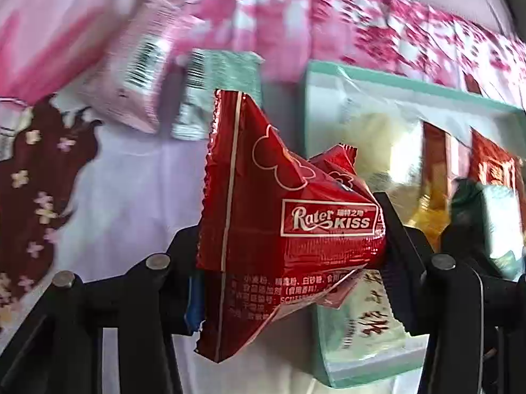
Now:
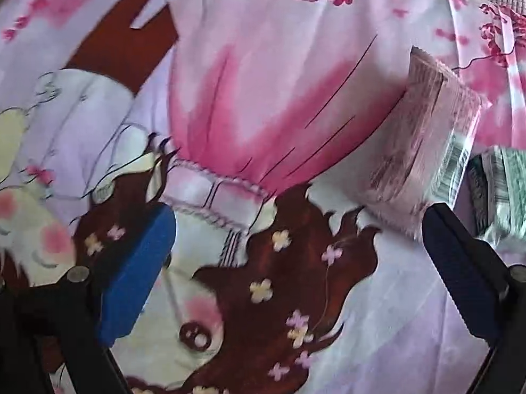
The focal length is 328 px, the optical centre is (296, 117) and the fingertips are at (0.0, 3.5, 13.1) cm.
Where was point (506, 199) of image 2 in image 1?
[201, 85]
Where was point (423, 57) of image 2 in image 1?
out of view
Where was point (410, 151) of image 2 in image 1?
[110, 53]
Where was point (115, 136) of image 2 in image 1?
out of view
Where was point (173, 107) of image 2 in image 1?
out of view
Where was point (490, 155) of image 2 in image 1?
[191, 54]
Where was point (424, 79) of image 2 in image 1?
[137, 7]
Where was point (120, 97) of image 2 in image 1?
out of view
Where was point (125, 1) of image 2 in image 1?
out of view
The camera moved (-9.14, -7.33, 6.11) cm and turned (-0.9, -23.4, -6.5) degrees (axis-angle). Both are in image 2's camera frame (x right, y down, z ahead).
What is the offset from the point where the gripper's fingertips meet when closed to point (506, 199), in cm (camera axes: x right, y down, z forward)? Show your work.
In image 1: (201, 85)
Lens distortion: too large to triangulate
Depth by eye ≈ 15.0 cm
Right of the camera ≈ 11.6 cm
Down from the camera ≈ 4.5 cm
From the fingertips = (right, down, depth) − fingertips = (11.6, 4.5, 15.0) − (0.0, 3.5, 13.1) = (11.6, 1.0, 1.9) cm
Between the fingers? no
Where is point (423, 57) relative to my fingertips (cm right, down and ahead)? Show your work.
In image 1: out of view, so can't triangulate
Depth by eye ≈ 19.4 cm
Right of the camera ≈ 8.0 cm
Down from the camera ≈ -3.8 cm
From the fingertips = (right, down, depth) − fingertips = (8.0, -3.8, 19.4) − (0.0, 3.5, 13.1) = (8.0, -7.3, 6.3) cm
Between the fingers? no
